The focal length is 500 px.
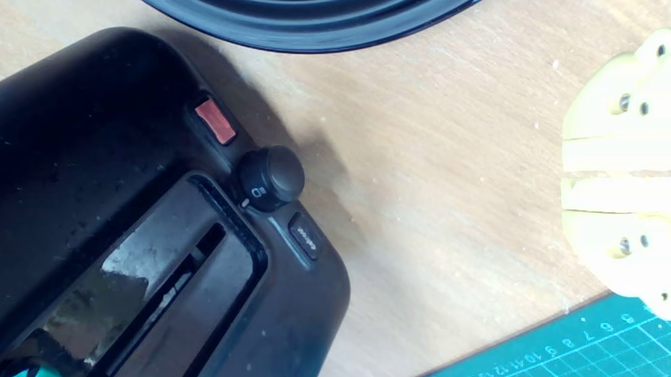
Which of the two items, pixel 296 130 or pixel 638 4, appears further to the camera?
pixel 296 130

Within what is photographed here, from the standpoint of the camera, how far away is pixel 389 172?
322mm

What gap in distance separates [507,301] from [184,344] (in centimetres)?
21.8

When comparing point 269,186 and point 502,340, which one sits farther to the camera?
point 502,340

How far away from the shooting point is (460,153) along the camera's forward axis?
0.975 ft

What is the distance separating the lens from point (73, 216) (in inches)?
7.79

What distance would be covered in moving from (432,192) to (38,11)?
0.32m

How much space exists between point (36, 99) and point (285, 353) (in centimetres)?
17.4

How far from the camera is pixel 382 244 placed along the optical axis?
1.176 feet

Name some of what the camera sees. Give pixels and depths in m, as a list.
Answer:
- red button (213, 121): 0.275 m
- round knob (272, 178): 0.271 m

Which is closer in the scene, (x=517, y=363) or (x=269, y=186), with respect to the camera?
(x=269, y=186)

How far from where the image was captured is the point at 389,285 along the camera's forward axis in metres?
0.38

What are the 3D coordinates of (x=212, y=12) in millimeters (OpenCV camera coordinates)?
(-69, -99, 276)

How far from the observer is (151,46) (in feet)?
0.89

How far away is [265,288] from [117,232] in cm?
8.7

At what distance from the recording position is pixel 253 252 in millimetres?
271

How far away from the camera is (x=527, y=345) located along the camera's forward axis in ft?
1.17

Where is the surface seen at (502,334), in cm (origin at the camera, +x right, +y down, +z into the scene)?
(11.4, 10.1, 36.2)
